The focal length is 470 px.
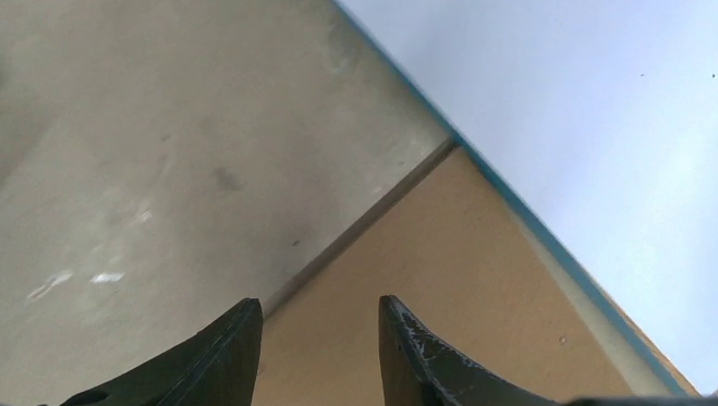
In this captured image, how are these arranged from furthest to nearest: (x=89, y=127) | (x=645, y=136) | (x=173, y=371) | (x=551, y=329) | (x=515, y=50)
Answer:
(x=551, y=329), (x=645, y=136), (x=515, y=50), (x=89, y=127), (x=173, y=371)

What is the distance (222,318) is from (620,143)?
6.60 inches

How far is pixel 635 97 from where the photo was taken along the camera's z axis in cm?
19.1

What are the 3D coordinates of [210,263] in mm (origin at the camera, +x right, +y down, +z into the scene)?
(-53, 22, 165)

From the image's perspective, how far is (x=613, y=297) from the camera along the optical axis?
8.03 inches

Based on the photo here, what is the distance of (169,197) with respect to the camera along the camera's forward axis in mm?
155

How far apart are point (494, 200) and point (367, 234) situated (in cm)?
5.4

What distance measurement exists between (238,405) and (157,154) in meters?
0.085

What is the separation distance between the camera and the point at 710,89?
20.2 centimetres

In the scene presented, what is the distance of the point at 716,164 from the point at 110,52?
24.5 cm

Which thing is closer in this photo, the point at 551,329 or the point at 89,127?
the point at 89,127

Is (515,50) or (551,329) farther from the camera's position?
(551,329)

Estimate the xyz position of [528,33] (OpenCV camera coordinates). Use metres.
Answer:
(0.061, -0.061, 0.173)

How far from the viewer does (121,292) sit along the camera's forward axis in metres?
0.158

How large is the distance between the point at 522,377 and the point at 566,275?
0.172 feet

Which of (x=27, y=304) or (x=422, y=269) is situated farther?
(x=422, y=269)

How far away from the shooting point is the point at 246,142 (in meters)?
0.158

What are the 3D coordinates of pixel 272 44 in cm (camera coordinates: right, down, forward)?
(-2.8, -5.1, 15.3)

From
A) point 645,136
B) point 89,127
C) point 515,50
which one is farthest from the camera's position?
point 645,136

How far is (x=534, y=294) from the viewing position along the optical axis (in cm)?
20.7

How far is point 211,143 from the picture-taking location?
0.155 metres

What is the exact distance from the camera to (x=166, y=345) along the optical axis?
0.167 metres
